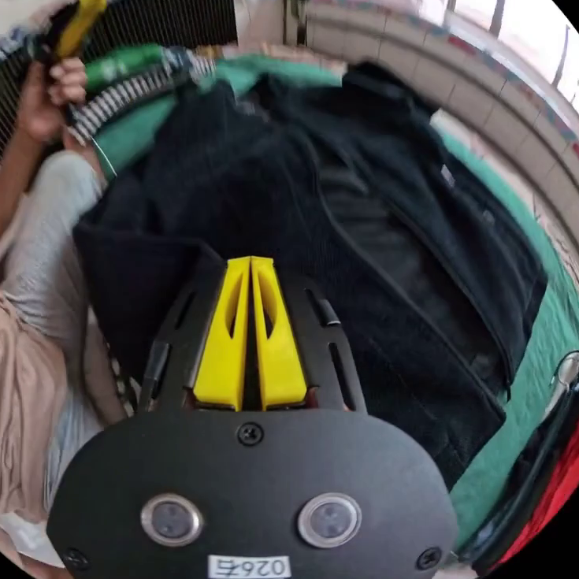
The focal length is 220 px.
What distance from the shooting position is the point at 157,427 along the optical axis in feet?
0.14

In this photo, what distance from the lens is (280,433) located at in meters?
0.05

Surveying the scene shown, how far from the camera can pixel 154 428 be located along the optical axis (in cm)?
4.3

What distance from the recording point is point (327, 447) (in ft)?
0.15
